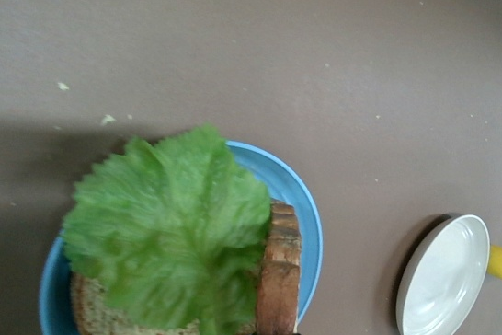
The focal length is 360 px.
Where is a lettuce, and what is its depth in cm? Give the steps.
Position in the image: (166, 224)
Edge pixels: (112, 306), (243, 168)
Size in the image = √((243 − 112)² + (306 − 168)²) = 190 px
Actual size ≈ 11.6 cm
Depth = focal length × actual size ÷ size in the image = 360 × 11.6 ÷ 190 = 22.0 cm
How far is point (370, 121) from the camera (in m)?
0.340
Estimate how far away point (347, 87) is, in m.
0.312
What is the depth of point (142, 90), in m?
0.216
